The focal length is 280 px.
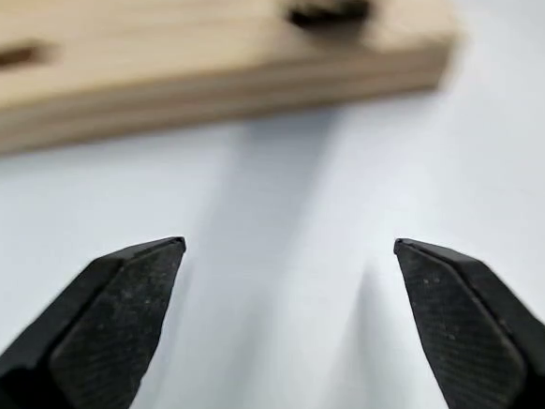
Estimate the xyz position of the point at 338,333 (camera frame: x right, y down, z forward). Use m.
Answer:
(0.025, 0.049, 0.104)

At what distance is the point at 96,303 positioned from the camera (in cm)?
5.8

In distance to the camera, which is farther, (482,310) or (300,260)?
(300,260)

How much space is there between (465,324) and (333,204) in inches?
2.88

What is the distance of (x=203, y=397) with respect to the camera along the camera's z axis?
9.8 cm

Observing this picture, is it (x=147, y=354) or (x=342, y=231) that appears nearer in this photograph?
(x=147, y=354)

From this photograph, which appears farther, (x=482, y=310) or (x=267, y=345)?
(x=267, y=345)

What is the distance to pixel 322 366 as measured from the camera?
0.328 ft

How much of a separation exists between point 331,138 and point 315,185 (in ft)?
0.09

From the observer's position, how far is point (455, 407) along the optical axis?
6.2 cm

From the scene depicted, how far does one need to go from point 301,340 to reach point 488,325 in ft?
0.21

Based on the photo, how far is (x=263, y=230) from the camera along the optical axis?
12.4 centimetres

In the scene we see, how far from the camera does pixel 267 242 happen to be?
0.398 ft

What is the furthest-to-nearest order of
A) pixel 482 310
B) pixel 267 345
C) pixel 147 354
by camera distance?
pixel 267 345, pixel 147 354, pixel 482 310

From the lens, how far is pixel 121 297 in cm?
6.5

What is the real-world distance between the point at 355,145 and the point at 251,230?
0.210ft

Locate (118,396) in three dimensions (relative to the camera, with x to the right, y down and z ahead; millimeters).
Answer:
(-35, 43, 63)

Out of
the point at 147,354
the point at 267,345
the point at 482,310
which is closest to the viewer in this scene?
the point at 482,310

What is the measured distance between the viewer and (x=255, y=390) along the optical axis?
0.323ft

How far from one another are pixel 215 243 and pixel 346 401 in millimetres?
77

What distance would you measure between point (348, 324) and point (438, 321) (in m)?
0.04

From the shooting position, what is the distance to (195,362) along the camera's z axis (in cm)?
10.3

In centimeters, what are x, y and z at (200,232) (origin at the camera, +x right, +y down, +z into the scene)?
(-3.1, 1.2, 12.5)
